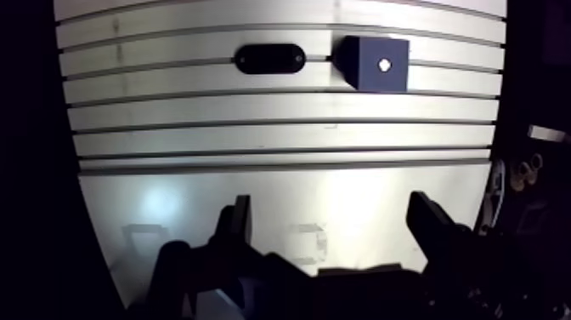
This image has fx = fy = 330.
Which half of the photo would a careless crop have to discard to lose the blue cube @ 375,63, right or left? Return JSON. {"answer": "right"}
Cutting the print down the middle and keeping only the left piece, would you still have most of the blue cube @ 375,63? Return JSON. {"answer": "no"}
